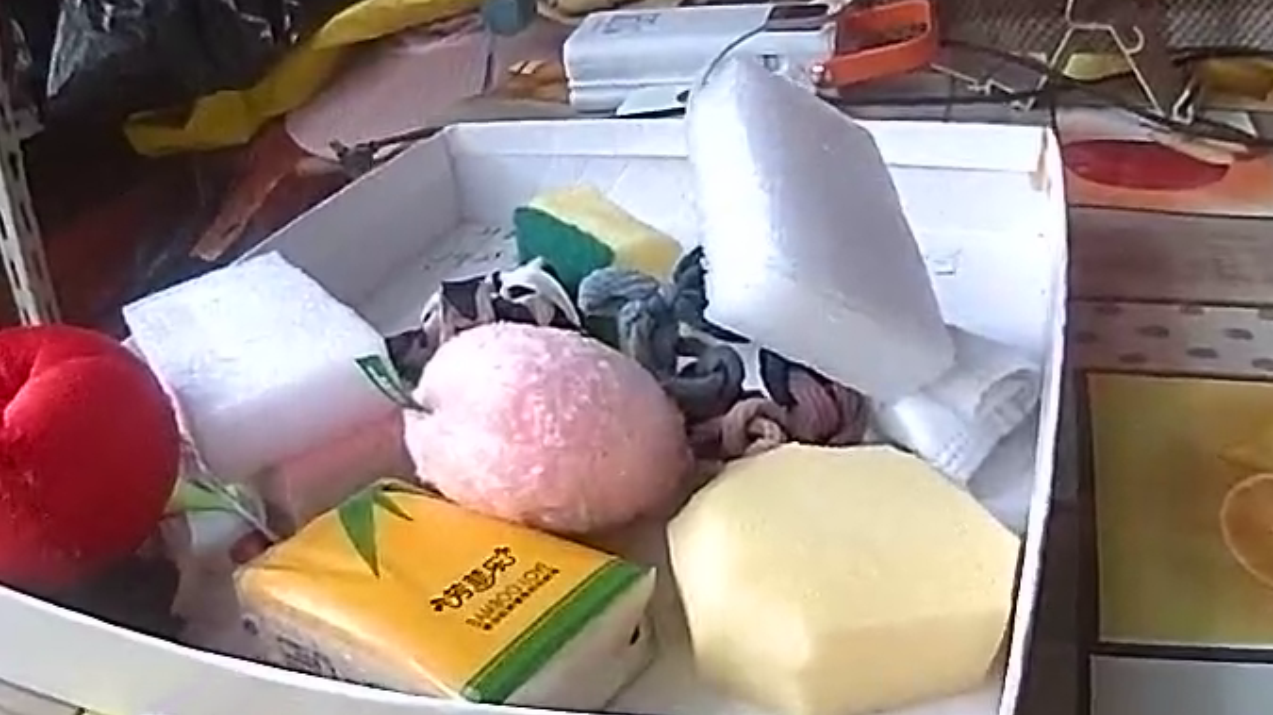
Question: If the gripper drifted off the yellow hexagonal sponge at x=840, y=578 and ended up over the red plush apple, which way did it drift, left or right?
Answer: Left.

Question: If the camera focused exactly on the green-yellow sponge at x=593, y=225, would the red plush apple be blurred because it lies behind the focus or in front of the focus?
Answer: In front of the focus.

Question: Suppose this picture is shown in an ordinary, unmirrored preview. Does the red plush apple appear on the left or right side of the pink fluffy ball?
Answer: Left.

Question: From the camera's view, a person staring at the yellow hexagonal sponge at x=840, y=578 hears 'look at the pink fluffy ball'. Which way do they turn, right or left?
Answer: Left.

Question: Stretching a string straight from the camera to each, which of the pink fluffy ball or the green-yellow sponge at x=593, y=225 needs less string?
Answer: The pink fluffy ball.

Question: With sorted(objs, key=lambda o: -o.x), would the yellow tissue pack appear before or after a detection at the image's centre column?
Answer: After.

